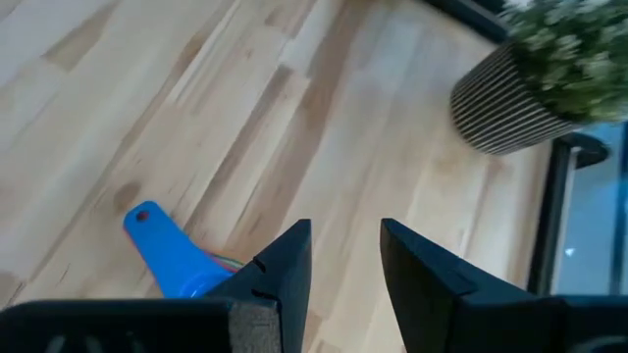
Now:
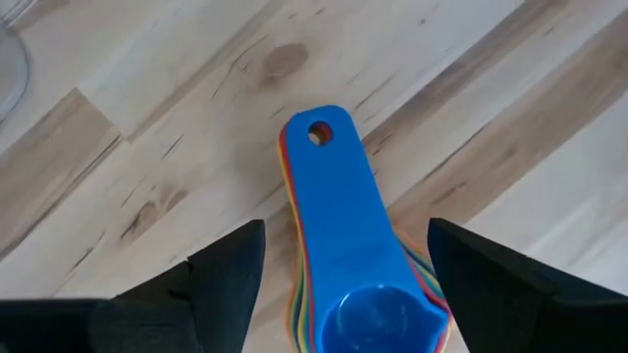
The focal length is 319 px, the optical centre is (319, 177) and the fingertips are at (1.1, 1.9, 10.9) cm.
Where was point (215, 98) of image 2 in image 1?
[85, 232]
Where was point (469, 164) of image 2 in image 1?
[259, 203]
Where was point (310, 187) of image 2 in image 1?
[146, 244]
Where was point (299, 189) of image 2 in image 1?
[141, 247]
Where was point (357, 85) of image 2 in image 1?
[175, 190]
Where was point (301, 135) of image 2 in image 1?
[133, 222]
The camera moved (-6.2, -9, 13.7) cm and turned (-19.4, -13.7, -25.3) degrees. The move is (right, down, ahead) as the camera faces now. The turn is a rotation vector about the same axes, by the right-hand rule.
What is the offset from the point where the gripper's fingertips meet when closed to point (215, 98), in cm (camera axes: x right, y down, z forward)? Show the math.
Same point in image 1: (85, 232)
Lens distortion: small
With the camera's turn undone = (85, 232) rotated by (19.4, 13.7, 25.3) degrees = (199, 44)
Parallax in y = 44 − 98 = -54 px
Pixels from centre = 44 − 177 = -133 px
Depth = (focal length × move down − pixels from centre × move ahead) / parallax = (319 × (-9) − (-133) × 13.7) / (-54) = (-2871 − (-1822.1)) / (-54) = -1048.9 / (-54) = 19.4 cm
Right of the camera = (x − centre x) × depth / focal length = (215 − 319) × 19.4 / 319 = -6.3 cm
Down from the camera = (y − centre y) × depth / focal length = (98 − 177) × 19.4 / 319 = -4.8 cm
From the fingertips = (right, down, depth) − fingertips = (-6.3, -4.8, 19.4) − (1.1, 1.9, 10.9) = (-7.4, -6.7, 8.5) cm
Would closing now pinch that exact spot? no
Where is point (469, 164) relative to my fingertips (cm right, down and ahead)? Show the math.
Same point in image 1: (259, 203)
Lens distortion: small
With the camera's turn undone = (259, 203) rotated by (19.4, 13.7, 25.3) degrees = (352, 84)
Parallax in x = 352 − 469 = -117 px
Pixels from centre = 352 − 319 = 33 px
Depth = (focal length × move right − pixels from centre × move ahead) / parallax = (319 × (-6.2) − 33 × 13.7) / (-117) = (-1977.8 − 452.1) / (-117) = -2429.9 / (-117) = 20.8 cm
Right of the camera = (x − centre x) × depth / focal length = (469 − 319) × 20.8 / 319 = 9.8 cm
Down from the camera = (y − centre y) × depth / focal length = (164 − 177) × 20.8 / 319 = -0.8 cm
From the fingertips = (right, down, depth) − fingertips = (9.8, -0.8, 20.8) − (1.1, 1.9, 10.9) = (8.7, -2.7, 9.9) cm
Would closing now pinch that exact spot? no
